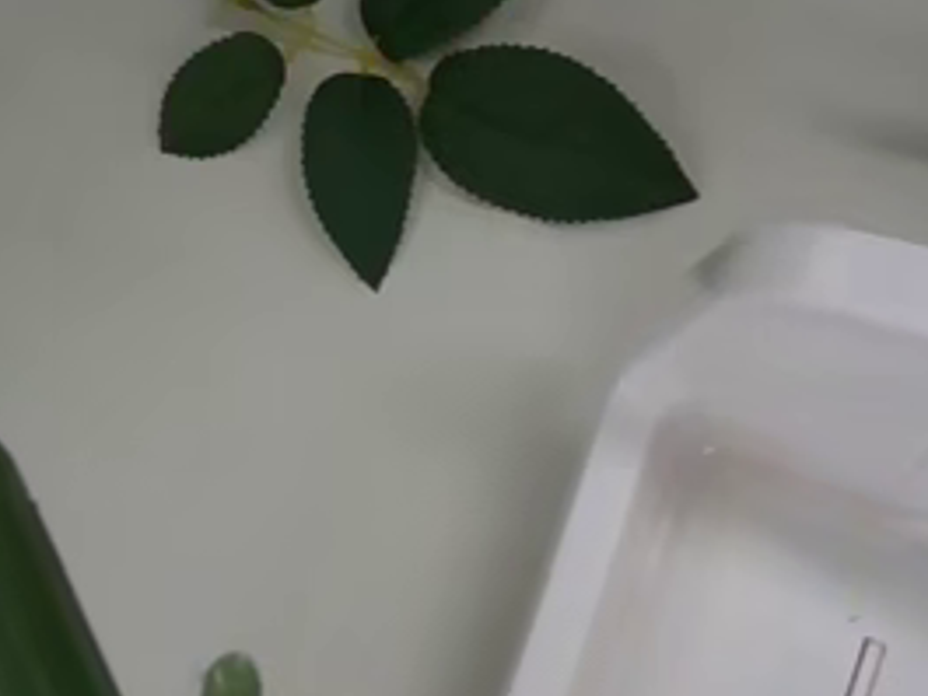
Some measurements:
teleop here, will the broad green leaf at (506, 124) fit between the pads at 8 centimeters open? yes
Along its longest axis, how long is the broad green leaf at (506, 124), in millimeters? about 72 millimeters
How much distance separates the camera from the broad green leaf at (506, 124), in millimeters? about 363 millimeters
